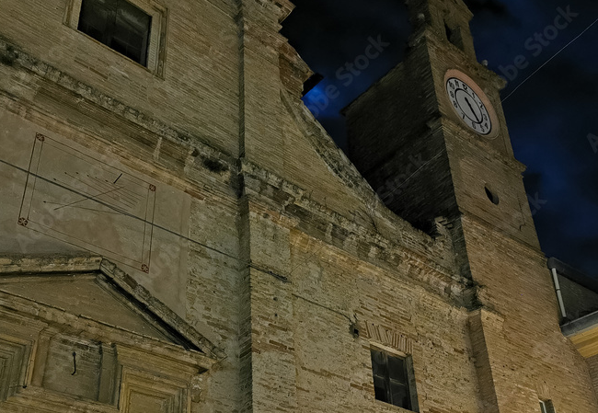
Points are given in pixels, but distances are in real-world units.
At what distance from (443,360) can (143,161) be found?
195 inches

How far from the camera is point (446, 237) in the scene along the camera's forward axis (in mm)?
11116

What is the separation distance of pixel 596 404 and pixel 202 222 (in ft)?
24.8

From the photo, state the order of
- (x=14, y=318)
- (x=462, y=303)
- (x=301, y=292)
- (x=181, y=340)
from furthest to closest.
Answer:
(x=462, y=303) → (x=301, y=292) → (x=181, y=340) → (x=14, y=318)

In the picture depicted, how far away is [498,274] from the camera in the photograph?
11.3m

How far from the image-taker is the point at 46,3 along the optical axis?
8098 mm

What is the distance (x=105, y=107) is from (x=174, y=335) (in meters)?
2.69

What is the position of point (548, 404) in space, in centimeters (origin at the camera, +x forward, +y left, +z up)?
(1059, -381, -303)

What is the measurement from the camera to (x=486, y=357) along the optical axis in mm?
9954

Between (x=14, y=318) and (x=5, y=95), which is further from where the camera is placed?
(x=5, y=95)

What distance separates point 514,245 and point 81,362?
27.1 feet

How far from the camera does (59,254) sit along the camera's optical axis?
20.7 ft

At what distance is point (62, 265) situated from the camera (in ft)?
20.5

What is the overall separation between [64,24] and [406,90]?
7.43 metres

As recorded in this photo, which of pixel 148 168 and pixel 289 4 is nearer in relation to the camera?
pixel 148 168

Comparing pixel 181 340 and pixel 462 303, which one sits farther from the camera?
pixel 462 303

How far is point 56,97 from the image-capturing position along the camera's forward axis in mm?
7406

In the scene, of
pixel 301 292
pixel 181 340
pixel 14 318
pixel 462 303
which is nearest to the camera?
pixel 14 318

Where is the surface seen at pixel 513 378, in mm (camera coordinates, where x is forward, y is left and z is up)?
(10109, -3129, -2512)

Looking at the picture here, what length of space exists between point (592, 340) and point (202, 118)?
296 inches

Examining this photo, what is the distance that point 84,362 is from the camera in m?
6.07

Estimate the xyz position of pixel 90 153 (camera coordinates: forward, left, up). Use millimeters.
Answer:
(7402, 2239, 572)

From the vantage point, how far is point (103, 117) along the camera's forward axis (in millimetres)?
7675
